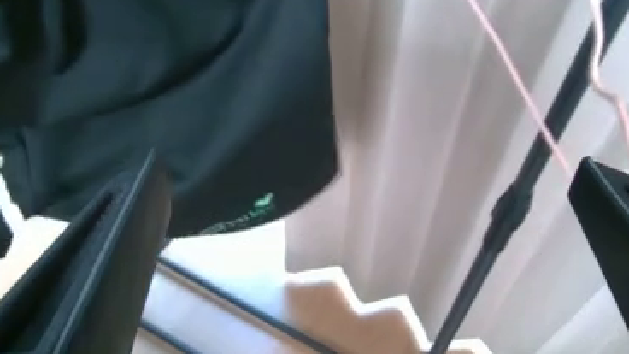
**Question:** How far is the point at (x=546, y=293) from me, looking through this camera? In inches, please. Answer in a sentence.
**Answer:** The point at (x=546, y=293) appears at a camera distance of 40.7 inches.

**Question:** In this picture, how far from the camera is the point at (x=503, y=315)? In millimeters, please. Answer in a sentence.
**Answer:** The distance between the lens and the point at (x=503, y=315) is 1188 millimeters.

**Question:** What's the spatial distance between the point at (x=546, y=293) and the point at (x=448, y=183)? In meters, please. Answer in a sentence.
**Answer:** The real-world distance between the point at (x=546, y=293) and the point at (x=448, y=183) is approximately 0.290 meters.

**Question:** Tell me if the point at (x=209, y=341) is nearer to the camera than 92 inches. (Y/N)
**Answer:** Y

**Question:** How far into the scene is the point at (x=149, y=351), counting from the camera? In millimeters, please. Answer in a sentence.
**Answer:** The distance between the lens and the point at (x=149, y=351) is 1283 millimeters.

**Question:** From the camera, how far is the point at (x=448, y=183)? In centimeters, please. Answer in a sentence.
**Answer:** The distance from the camera to the point at (x=448, y=183) is 101.6 centimeters.

